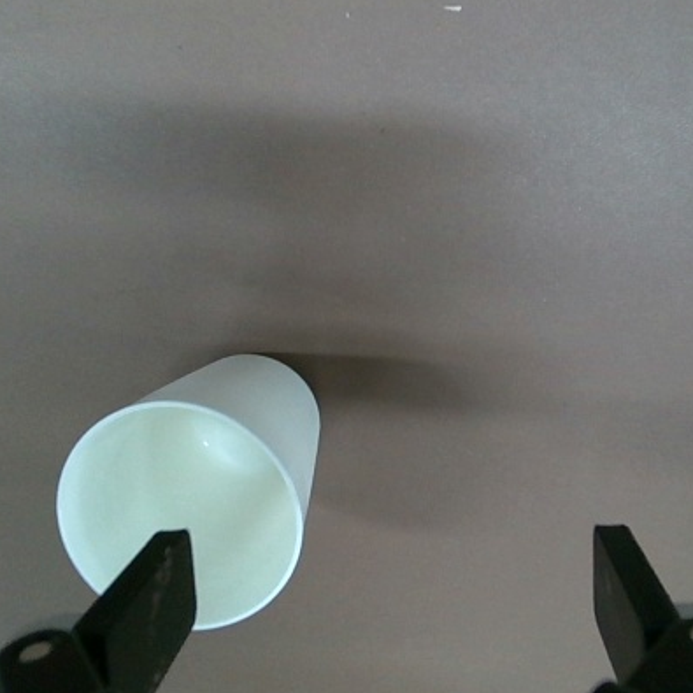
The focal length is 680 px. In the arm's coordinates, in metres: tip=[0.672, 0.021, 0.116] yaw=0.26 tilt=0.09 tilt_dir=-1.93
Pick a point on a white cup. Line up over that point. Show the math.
White cup: at (213, 455)
Going straight down, the gripper lands at: (423, 381)
Error right in the picture ≈ -0.089 m
Error up in the picture ≈ -0.032 m
Picture right, in the arm's axes = (cos(yaw), sin(yaw)) = (cos(0.26), sin(0.26)) = (0.966, 0.257)
Picture up, in the arm's axes = (-sin(yaw), cos(yaw)) = (-0.257, 0.966)
Move = error right * picture right + error up * picture up = -0.089 * (0.966, 0.257) + (-0.032) * (-0.257, 0.966) = (-0.078, -0.054) m
Target = tip + move = (0.672, 0.021) + (-0.078, -0.054) = (0.594, -0.033) m
Length of the move = sqrt((-0.078)^2 + (-0.054)^2) = 0.095 m
Lined up already (within 0.02 m)? 0.095 >= 0.02, so no
